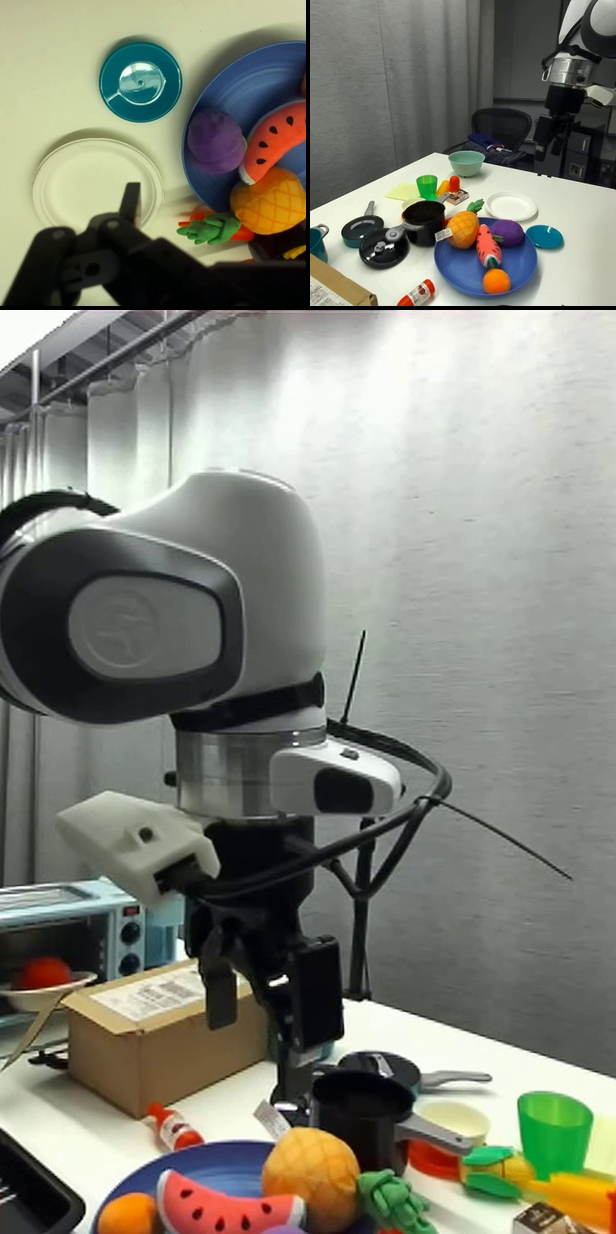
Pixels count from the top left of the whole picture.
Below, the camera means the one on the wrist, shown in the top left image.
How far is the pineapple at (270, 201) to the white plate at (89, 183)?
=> Just about 24.6cm.
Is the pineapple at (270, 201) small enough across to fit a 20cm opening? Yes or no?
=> yes
